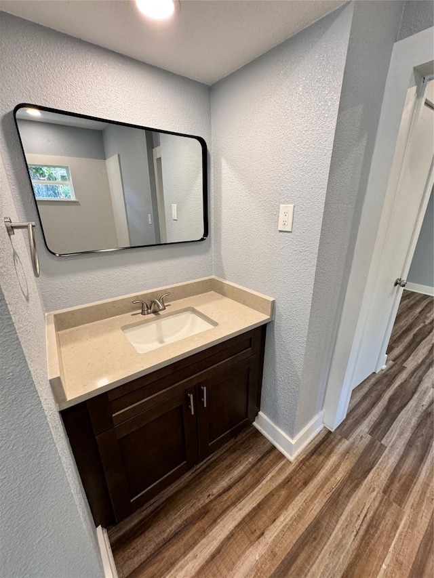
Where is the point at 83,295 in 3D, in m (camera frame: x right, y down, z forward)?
(-0.70, 0.03, 1.25)

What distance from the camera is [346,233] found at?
114 cm

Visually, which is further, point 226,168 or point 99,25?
point 226,168

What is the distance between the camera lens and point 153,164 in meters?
1.33

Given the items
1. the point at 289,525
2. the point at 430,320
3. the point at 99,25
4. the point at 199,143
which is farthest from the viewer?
the point at 430,320

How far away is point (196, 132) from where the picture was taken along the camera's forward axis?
1.40 meters

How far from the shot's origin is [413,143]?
1310 mm

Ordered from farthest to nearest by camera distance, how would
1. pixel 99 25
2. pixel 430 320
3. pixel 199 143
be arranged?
1. pixel 430 320
2. pixel 199 143
3. pixel 99 25

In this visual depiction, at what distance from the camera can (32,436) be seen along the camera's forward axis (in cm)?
50

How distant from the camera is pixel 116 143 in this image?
118cm

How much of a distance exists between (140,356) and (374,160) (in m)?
1.35

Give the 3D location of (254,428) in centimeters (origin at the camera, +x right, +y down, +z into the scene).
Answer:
(26, 96, 164)

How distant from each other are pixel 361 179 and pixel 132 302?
1.32 m

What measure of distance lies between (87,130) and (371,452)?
2.38 metres

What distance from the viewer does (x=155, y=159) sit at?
1319 millimetres

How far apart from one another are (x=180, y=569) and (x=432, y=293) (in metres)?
4.52

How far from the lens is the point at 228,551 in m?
1.08

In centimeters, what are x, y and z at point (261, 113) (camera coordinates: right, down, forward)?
(21, -84, 114)

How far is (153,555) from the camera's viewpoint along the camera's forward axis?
107 cm

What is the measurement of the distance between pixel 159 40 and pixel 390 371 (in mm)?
2777

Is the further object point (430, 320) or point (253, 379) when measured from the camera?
point (430, 320)

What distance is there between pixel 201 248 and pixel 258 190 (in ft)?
1.79
